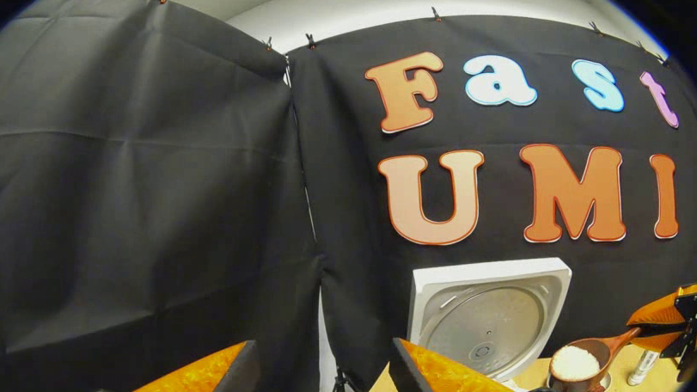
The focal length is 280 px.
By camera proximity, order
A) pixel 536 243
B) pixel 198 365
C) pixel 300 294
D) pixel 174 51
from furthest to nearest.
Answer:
1. pixel 300 294
2. pixel 536 243
3. pixel 174 51
4. pixel 198 365

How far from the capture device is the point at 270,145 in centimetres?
89.0

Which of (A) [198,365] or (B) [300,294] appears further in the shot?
(B) [300,294]

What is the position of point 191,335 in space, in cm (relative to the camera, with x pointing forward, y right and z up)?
(46.0, -34.6, -34.4)

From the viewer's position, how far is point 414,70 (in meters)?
0.891

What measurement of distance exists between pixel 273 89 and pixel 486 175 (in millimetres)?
851

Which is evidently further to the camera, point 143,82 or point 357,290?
point 357,290

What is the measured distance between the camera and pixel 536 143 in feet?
2.192

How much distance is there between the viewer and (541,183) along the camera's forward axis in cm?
65.3

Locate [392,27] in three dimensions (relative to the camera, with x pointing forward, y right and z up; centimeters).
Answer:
(92.9, 20.0, 80.2)

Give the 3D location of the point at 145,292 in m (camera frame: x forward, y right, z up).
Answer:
(0.388, -0.387, -0.198)

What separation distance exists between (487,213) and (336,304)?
2.211 feet

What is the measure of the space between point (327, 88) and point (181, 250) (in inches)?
34.87

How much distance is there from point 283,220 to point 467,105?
73.9 centimetres

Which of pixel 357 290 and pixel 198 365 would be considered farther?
pixel 357 290

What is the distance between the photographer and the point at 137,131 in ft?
1.442

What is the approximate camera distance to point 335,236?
1004 mm

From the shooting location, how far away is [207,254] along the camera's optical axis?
55.9 centimetres

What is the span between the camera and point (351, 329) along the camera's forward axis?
3.164ft

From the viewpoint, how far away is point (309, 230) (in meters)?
1.009

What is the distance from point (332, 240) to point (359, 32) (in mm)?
1005

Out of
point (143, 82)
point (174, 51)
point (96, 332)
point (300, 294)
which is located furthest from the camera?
point (300, 294)

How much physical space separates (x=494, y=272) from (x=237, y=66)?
0.984 metres
